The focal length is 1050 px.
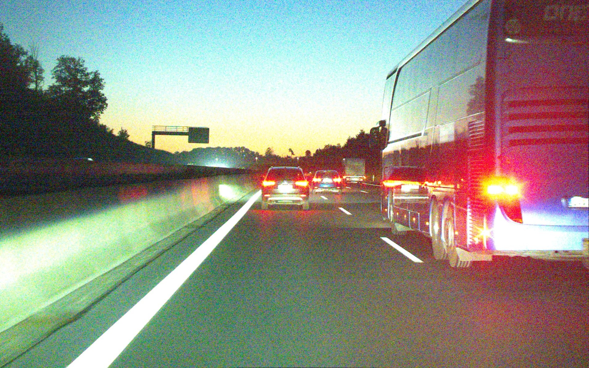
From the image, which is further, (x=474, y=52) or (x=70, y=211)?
(x=474, y=52)

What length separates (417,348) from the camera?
8873mm

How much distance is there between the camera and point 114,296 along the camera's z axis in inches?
477

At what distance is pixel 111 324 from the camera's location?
997cm

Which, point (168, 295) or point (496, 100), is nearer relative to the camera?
point (168, 295)

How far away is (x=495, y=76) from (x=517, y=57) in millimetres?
1199

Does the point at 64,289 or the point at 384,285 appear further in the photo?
the point at 384,285

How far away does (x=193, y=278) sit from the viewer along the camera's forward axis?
46.1 ft

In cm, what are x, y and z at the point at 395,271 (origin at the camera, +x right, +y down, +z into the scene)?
(150, 132, 1529)

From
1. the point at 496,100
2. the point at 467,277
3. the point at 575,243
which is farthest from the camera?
the point at 467,277

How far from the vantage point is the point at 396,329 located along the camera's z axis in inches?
389

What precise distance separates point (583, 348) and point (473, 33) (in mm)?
7062

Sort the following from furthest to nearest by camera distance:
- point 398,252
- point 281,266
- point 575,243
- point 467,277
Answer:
point 398,252, point 281,266, point 467,277, point 575,243

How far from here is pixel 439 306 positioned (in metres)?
11.4

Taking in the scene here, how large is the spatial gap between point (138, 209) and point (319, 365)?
11.4 m

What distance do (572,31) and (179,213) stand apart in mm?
14858

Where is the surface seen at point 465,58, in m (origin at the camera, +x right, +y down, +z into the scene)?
(2.55, -1.79, 15.49)

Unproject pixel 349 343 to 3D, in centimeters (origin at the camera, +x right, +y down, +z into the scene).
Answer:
(49, 138, 900)

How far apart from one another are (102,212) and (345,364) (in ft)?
26.2

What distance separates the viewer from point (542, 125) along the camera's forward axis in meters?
11.8

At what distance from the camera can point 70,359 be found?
7.89m

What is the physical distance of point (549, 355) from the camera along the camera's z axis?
8.59 metres

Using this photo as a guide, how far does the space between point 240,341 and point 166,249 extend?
10.1m
